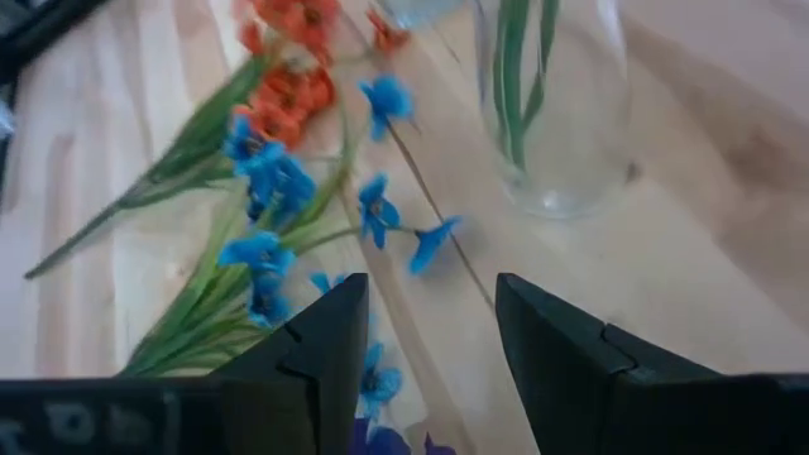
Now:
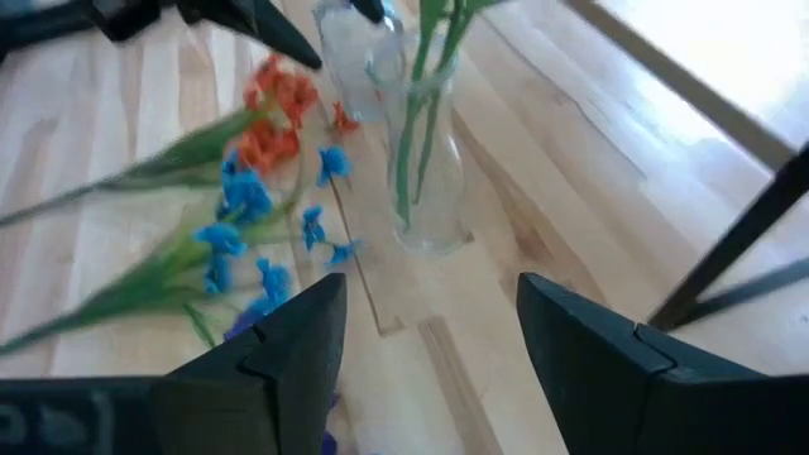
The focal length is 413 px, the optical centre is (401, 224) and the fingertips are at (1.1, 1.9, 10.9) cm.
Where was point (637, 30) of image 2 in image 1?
out of view
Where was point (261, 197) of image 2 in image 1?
[296, 180]
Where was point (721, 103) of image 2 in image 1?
out of view
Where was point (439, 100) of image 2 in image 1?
out of view
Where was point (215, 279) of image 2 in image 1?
[264, 309]
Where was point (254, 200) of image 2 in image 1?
[287, 186]
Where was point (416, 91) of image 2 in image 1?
out of view
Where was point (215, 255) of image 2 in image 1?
[256, 277]
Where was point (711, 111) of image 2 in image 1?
out of view
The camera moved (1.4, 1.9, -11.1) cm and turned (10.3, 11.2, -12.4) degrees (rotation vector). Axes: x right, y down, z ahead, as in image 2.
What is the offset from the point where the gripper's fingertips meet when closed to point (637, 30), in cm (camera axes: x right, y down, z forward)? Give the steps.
Match in image 1: out of view, so can't triangulate
Estimated depth ≈ 18.4 cm
Right of the camera ≈ 10.7 cm
Down from the camera ≈ -8.7 cm
Offset = (right, down, depth) - fingertips = (10.7, -8.7, 18.4) - (1.1, 1.9, 10.9) = (9.6, -10.6, 7.5) cm
Between the fingers? no
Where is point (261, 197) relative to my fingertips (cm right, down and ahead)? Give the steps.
Match in image 1: (296, 180)
Lens distortion: small
With the camera's turn undone = (296, 180) rotated by (-10.3, -11.2, 12.4) degrees = (211, 222)
Parallax in x = 211 - 261 = -50 px
Pixels from centre = 211 - 401 = -190 px
Depth = (focal length · move right - pixels from centre · move ahead) / parallax = (413 · 1.4 - (-190) · (-11.1)) / (-50) = (578.2 - 2109) / (-50) = -1530.8 / (-50) = 30.6 cm
Right of the camera = (x - centre x) · depth / focal length = (261 - 401) · 30.6 / 413 = -10.4 cm
Down from the camera = (y - centre y) · depth / focal length = (197 - 224) · 30.6 / 413 = -2.0 cm
Offset = (right, down, depth) - fingertips = (-10.4, -2.0, 30.6) - (1.1, 1.9, 10.9) = (-11.5, -3.9, 19.7) cm
Between the fingers? no
